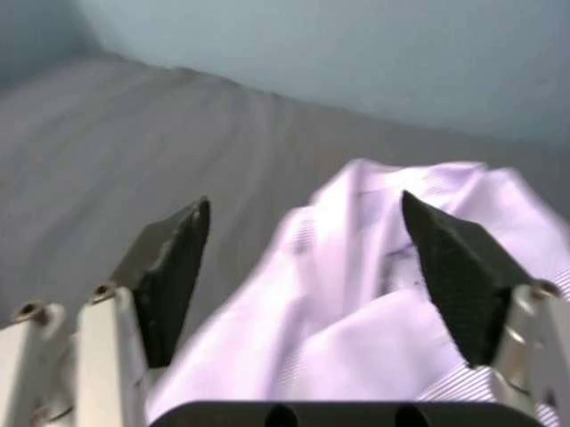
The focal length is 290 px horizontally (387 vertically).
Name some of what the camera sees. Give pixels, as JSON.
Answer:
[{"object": "shirt", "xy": [375, 294]}]

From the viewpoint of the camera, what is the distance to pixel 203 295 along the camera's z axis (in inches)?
14.24
